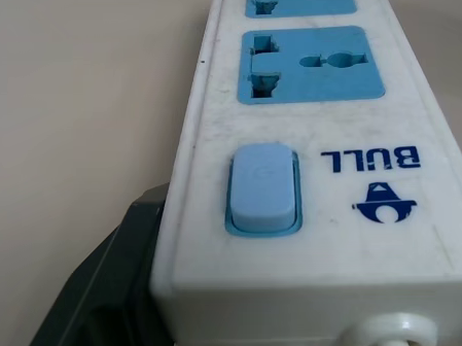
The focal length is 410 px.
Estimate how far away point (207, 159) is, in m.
0.078
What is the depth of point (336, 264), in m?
0.061
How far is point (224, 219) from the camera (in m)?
0.067
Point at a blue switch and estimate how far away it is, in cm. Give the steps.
Pixel: (264, 198)
Opposite edges: (229, 189), (297, 189)
Apparent span = 297 − 229 = 68 px
Actual span ≈ 1.1 cm
Depth = focal length × actual span / apparent span = 410 × 1.1 / 68 = 6.6 cm
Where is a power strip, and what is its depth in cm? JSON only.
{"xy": [328, 232], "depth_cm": 6.5}
